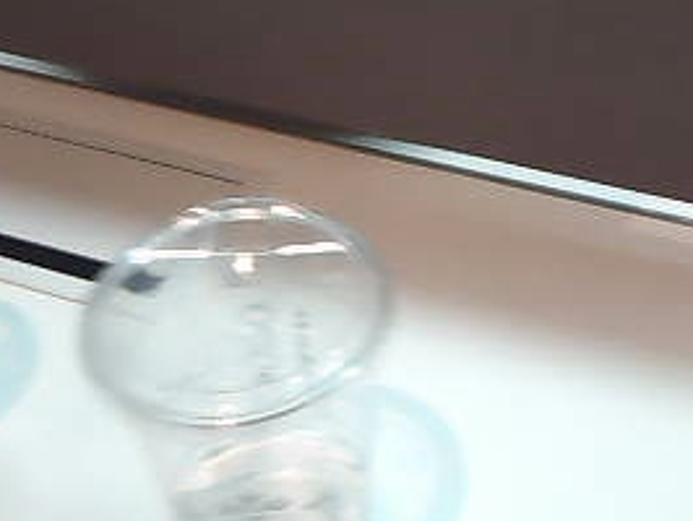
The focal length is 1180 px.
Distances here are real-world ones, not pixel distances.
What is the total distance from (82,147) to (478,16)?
253 mm

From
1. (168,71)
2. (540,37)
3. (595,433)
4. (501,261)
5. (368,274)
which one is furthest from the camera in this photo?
(168,71)

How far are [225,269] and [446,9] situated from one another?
0.752 feet

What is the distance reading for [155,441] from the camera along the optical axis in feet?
1.17

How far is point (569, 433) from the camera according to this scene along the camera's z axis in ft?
1.64

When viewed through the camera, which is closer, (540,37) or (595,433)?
(595,433)

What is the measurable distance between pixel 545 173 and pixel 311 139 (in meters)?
0.13

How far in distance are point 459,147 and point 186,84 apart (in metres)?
0.16

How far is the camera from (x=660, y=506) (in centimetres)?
46.8

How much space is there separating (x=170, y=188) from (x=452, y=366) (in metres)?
0.20

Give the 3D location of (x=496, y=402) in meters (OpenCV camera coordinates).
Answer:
(0.065, 0.062, 0.515)

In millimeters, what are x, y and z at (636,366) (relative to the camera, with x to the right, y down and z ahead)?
(130, 47, 523)

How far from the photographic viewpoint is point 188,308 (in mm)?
366

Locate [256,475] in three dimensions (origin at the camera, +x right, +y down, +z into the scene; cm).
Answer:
(-2.7, 6.5, 36.2)

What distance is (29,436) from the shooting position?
525 mm

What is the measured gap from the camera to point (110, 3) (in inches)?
25.48

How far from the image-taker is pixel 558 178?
0.62m

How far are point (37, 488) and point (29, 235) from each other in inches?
6.49

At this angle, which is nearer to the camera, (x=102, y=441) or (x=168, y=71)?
(x=102, y=441)

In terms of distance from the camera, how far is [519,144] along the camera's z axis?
585mm

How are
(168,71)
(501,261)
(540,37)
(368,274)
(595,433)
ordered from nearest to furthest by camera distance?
1. (368,274)
2. (595,433)
3. (540,37)
4. (501,261)
5. (168,71)

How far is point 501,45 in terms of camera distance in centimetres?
55.0

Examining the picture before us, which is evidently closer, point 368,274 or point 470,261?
point 368,274
